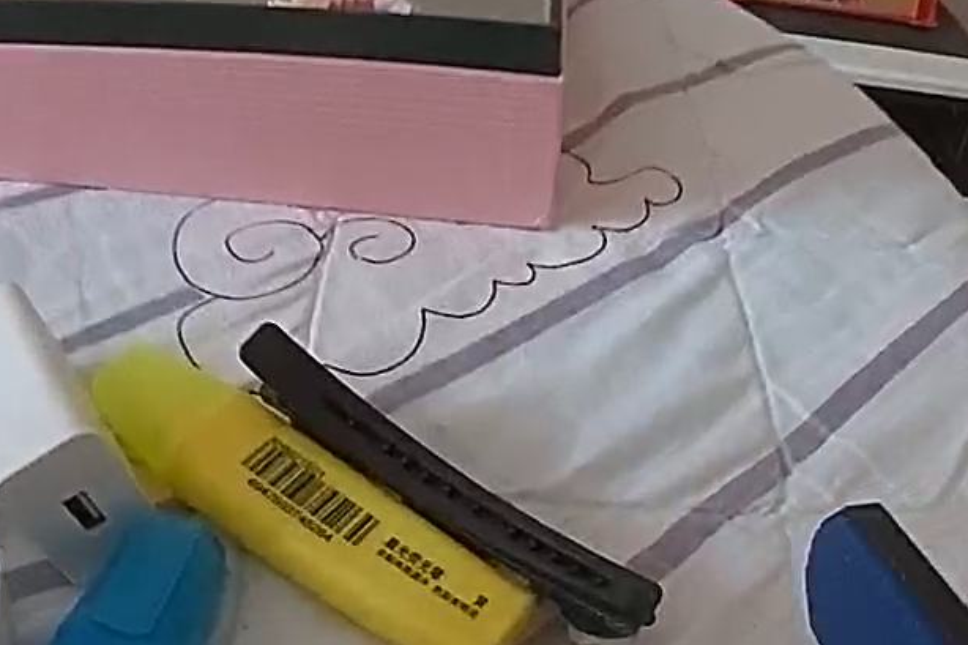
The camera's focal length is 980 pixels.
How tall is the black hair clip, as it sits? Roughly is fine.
about 2 centimetres
